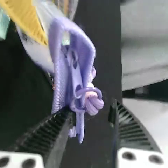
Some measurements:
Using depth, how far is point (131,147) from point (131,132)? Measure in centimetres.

Roughly 1.3 cm

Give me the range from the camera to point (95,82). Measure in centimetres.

Roughly 44.6 cm

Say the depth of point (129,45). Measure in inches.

Roughly 28.0 in

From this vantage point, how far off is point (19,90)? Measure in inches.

Roughly 11.1 in

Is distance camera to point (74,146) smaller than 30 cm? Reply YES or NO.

NO

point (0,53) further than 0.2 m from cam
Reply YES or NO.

YES

